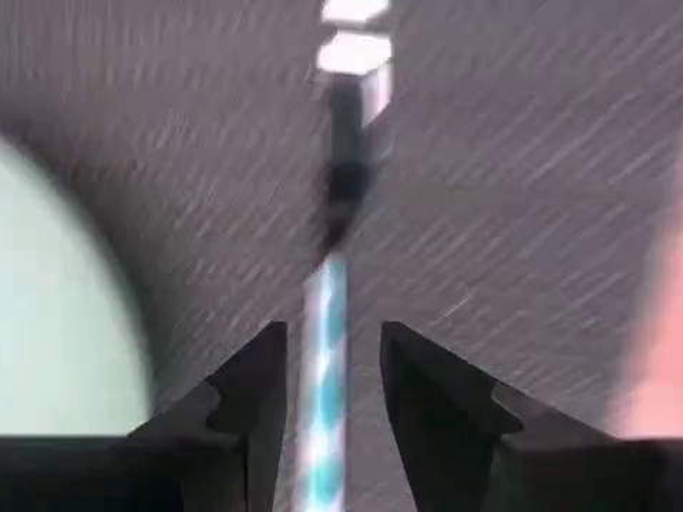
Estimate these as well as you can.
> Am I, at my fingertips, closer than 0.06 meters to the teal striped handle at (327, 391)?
no
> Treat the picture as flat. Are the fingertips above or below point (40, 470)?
above
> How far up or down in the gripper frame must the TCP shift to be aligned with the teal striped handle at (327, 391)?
down by 0.055 meters
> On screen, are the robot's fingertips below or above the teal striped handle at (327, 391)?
above
